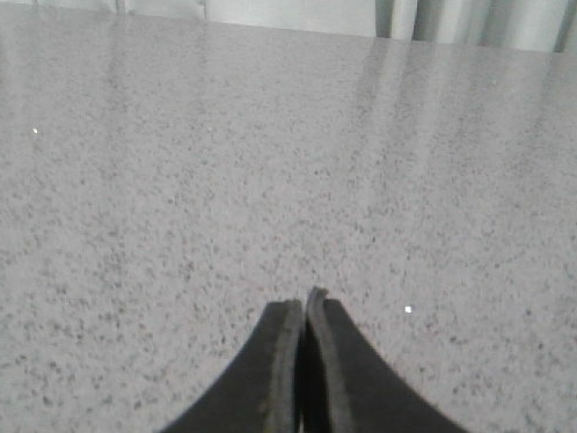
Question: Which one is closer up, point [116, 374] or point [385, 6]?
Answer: Point [116, 374]

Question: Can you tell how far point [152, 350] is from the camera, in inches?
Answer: ~7.8 inches

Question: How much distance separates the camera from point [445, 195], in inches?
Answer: ~12.6 inches

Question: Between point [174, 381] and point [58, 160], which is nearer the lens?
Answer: Point [174, 381]

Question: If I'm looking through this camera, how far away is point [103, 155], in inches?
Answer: ~12.9 inches

